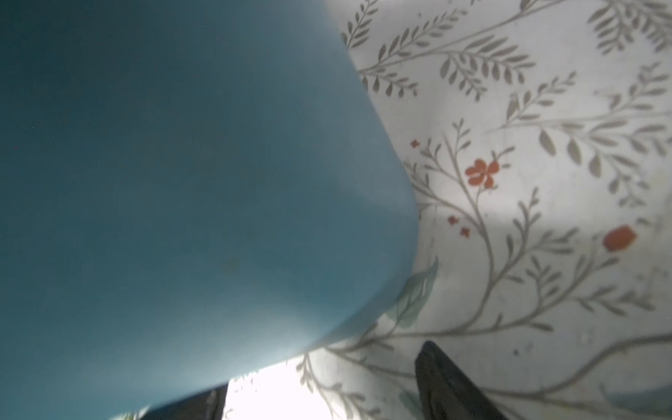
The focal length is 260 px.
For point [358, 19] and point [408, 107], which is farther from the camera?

point [358, 19]

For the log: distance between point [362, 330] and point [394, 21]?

16.1 centimetres

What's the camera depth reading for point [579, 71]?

11.1 centimetres

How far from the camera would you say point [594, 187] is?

10.0 centimetres

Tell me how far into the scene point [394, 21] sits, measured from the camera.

15.2 centimetres

